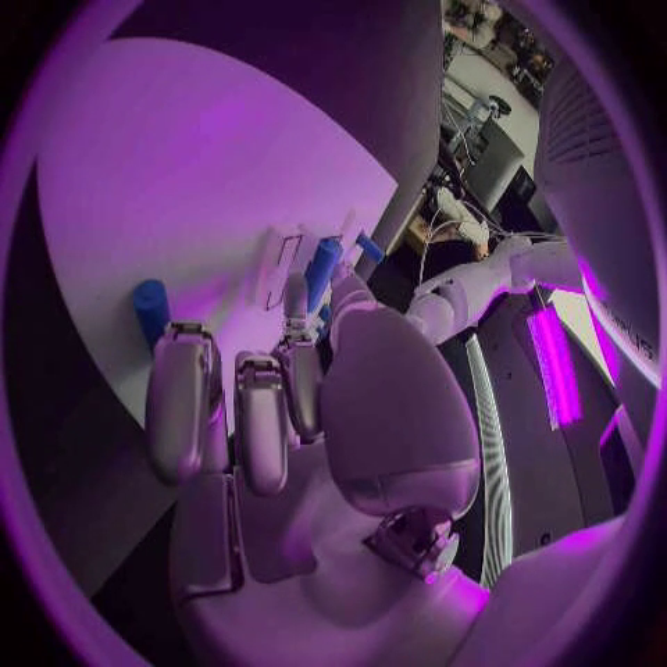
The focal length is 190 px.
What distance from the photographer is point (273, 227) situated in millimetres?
109

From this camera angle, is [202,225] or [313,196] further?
[313,196]

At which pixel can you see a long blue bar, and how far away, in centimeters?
(323,268), 14.5 centimeters

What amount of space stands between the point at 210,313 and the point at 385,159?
0.219 meters

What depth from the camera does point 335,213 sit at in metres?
0.162

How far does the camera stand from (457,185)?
21.16 inches

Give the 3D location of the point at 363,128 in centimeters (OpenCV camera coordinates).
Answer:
(2.8, -12.8, 11.3)

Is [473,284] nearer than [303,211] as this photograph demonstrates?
No

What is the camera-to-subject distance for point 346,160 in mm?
124

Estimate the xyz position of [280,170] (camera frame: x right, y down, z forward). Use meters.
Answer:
(-0.026, -0.070, 0.085)

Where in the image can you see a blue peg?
(149, 310)

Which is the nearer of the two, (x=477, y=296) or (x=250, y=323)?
(x=250, y=323)

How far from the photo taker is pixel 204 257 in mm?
80

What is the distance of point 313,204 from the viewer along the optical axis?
0.129m

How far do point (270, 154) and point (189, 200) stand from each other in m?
0.042

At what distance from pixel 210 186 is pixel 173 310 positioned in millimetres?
53

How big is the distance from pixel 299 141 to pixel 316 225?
6.9cm

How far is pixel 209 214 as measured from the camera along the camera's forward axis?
0.068 m

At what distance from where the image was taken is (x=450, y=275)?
33.9 cm
